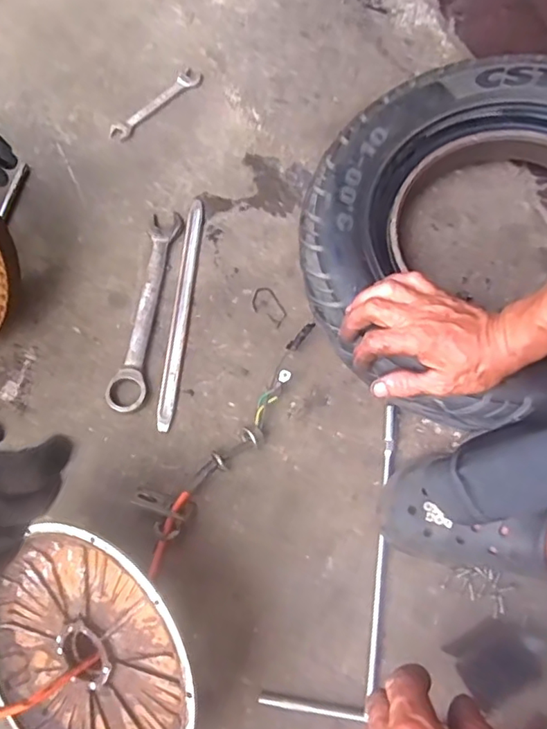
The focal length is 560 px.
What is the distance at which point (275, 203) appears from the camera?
68.8 centimetres

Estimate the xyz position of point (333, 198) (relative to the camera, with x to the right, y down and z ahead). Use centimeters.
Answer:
(5.8, -16.3, 57.5)

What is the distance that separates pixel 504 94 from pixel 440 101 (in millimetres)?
61

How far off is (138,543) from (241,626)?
12.3 centimetres

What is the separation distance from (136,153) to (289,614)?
570 millimetres

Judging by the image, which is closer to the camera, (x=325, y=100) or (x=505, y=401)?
(x=505, y=401)

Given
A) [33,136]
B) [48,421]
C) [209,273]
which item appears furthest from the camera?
[33,136]

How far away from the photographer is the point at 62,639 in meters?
0.433

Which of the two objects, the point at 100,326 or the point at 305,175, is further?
the point at 305,175

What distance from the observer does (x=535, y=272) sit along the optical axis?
0.620 m

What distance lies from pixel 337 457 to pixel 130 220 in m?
0.370

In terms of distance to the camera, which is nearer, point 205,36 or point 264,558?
point 264,558

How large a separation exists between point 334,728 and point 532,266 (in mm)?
500

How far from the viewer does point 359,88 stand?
0.716 meters

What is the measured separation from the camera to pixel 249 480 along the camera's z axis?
1.808ft

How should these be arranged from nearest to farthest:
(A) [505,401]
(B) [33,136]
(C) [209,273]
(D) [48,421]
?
(A) [505,401], (D) [48,421], (C) [209,273], (B) [33,136]

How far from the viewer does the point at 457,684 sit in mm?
488

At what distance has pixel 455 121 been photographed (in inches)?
23.76

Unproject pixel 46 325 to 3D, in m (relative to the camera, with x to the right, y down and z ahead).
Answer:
(-0.256, -0.043, 0.611)

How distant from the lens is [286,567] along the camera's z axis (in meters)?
0.526

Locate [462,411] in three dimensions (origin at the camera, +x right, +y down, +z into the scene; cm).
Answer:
(16.8, 4.4, 50.8)

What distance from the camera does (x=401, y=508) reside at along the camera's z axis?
500mm

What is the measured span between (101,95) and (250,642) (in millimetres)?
691
